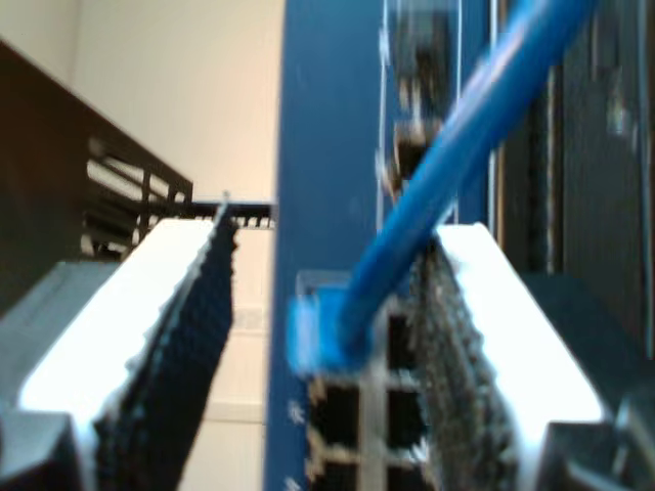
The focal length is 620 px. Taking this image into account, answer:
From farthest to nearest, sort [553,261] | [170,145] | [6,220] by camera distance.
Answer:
[170,145]
[6,220]
[553,261]

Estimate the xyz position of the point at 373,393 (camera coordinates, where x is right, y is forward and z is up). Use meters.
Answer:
(0.008, 0.130, -0.031)

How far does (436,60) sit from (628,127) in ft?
0.141

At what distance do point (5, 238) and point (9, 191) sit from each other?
0.022 meters

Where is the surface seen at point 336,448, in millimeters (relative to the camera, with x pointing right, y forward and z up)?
(0, 130, -43)

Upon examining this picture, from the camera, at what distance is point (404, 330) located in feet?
0.432

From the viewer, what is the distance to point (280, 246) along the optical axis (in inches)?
5.48

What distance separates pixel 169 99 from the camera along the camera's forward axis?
7.706 feet

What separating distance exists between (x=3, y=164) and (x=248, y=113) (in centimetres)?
201.8

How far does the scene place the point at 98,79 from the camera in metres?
2.471

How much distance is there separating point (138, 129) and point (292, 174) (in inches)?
92.74

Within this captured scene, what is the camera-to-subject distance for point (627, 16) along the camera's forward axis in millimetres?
119

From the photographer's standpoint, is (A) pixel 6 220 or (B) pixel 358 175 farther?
(A) pixel 6 220

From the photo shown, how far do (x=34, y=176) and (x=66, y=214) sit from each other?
3.5 centimetres

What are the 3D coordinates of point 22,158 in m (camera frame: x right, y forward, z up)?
(-0.153, 0.307, 0.042)

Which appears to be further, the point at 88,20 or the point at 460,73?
the point at 88,20

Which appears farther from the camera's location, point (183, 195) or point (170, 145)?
point (170, 145)

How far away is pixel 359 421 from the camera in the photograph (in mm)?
130

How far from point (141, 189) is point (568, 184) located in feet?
1.283

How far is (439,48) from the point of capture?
0.454 ft

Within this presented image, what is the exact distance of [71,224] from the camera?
13.93 inches

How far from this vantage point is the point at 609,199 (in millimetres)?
114

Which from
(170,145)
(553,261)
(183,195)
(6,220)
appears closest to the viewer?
(553,261)
